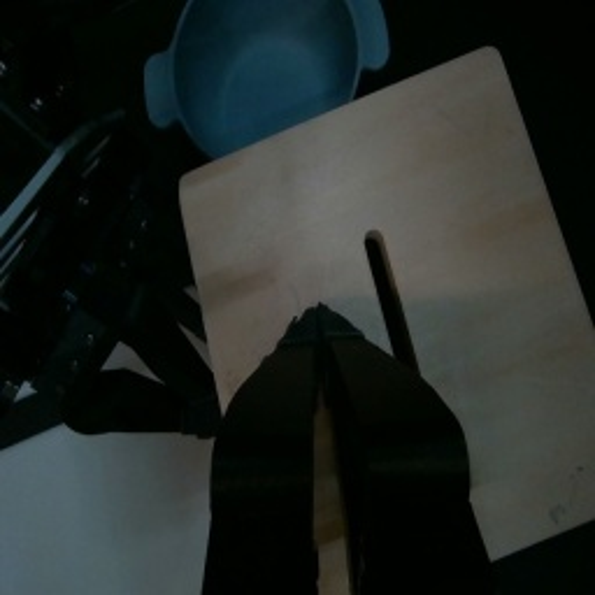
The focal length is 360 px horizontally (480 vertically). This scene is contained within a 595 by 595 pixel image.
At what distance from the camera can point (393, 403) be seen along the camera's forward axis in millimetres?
83

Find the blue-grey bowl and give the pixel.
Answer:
[261, 66]

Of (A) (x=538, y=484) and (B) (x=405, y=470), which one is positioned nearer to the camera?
(B) (x=405, y=470)

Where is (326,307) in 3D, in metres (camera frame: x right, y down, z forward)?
(0.011, 0.003, 0.136)

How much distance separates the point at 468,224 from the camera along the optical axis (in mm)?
135

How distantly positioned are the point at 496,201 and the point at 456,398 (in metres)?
0.057

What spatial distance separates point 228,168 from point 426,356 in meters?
0.091

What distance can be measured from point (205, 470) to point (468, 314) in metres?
0.193

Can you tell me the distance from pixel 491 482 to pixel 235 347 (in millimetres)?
99

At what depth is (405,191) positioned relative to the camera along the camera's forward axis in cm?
13.7

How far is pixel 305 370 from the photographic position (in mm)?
98

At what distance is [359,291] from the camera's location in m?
0.134

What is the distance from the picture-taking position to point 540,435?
130mm

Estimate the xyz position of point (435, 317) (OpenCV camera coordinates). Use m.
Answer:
(0.051, 0.005, 0.133)

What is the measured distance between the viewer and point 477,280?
0.134 meters

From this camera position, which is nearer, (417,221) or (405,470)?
(405,470)

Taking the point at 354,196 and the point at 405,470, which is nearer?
the point at 405,470

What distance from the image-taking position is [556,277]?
0.438 feet
